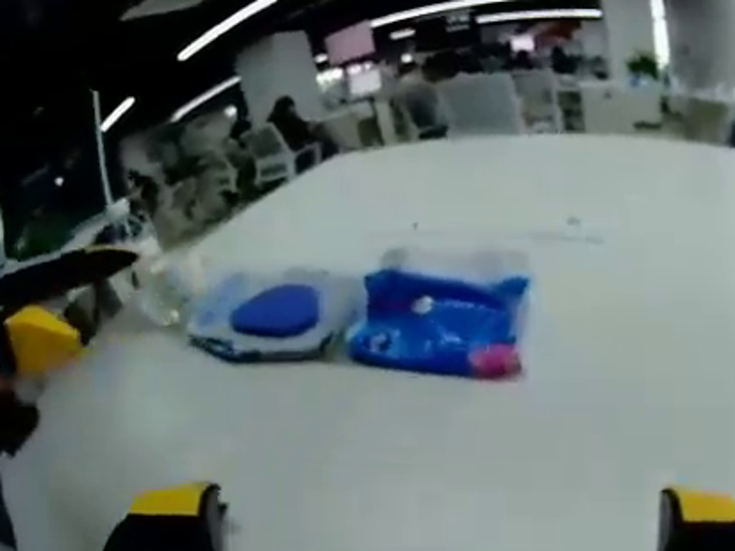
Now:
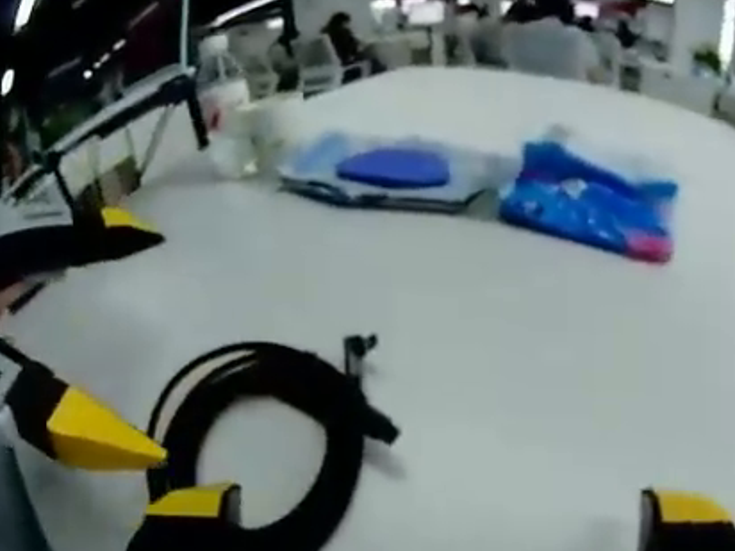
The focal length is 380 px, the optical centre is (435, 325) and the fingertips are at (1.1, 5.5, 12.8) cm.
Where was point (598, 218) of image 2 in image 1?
[441, 342]
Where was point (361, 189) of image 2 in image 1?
[244, 343]
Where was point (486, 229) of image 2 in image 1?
[341, 371]
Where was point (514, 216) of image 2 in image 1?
[363, 355]
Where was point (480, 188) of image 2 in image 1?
[331, 330]
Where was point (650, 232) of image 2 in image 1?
[495, 345]
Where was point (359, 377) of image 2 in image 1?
[220, 538]
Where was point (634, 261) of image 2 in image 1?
[480, 380]
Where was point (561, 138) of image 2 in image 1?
[399, 261]
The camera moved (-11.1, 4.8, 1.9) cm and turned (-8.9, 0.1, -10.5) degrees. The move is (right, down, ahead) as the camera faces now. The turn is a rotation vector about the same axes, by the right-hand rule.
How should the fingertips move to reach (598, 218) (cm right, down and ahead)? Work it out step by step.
In image 1: (441, 342)
Lens distortion: too large to triangulate
Estimated depth: about 24.8 cm
Right of the camera: about 11.8 cm
Down from the camera: about -7.7 cm
Offset = (right, down, depth) - fingertips = (11.8, -7.7, 24.8) - (1.1, 5.5, 12.8) = (10.7, -13.2, 12.0) cm
Would the fingertips close on that exact spot? no
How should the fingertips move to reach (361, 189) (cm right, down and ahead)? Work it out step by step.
In image 1: (244, 343)
Lens distortion: too large to triangulate
Estimated depth: about 29.9 cm
Right of the camera: about -6.2 cm
Down from the camera: about -11.4 cm
Offset = (right, down, depth) - fingertips = (-6.2, -11.4, 29.9) - (1.1, 5.5, 12.8) = (-7.3, -16.9, 17.1) cm
Would the fingertips close on that exact spot? no
